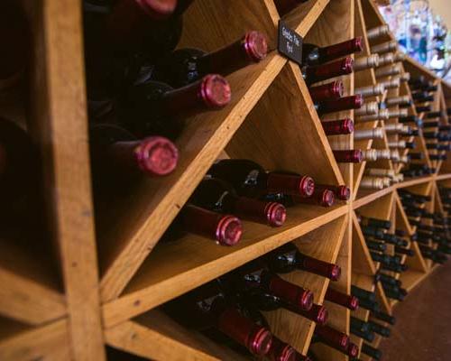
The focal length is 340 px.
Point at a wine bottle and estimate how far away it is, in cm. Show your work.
Location: (211, 61)
Endpoints: (152, 76), (267, 45)
Apparent size = √((267 - 152)² + (76 - 45)²) = 119 px
Real size ≈ 13.1 cm
Distance = focal length × real size / apparent size = 340 × 13.1 / 119 = 37.4 cm
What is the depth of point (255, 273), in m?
0.515
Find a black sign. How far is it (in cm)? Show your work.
Location: (289, 43)
Endpoints: (279, 20), (299, 64)
Apparent size = √((299 - 279)² + (64 - 20)²) = 48 px
Real size ≈ 5.8 cm
Distance = focal length × real size / apparent size = 340 × 5.8 / 48 = 41.1 cm
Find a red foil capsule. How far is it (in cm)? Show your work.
Location: (197, 97)
Endpoints: (160, 106), (229, 87)
Apparent size = √((229 - 160)² + (106 - 87)²) = 72 px
Real size ≈ 5.9 cm
Distance = focal length × real size / apparent size = 340 × 5.9 / 72 = 27.9 cm
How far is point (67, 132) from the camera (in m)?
0.225
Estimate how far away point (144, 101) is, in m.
0.394
